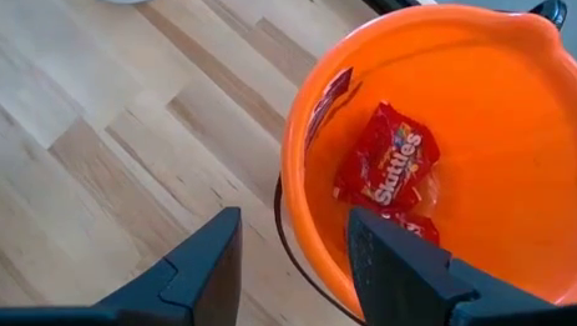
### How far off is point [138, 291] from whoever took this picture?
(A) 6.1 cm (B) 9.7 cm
A

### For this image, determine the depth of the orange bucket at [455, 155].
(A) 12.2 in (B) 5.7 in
A

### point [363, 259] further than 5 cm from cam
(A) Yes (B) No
A

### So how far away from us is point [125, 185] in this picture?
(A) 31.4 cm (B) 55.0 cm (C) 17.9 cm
A

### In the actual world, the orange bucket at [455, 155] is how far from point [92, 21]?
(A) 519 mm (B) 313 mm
B

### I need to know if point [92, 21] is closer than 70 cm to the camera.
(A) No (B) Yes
B

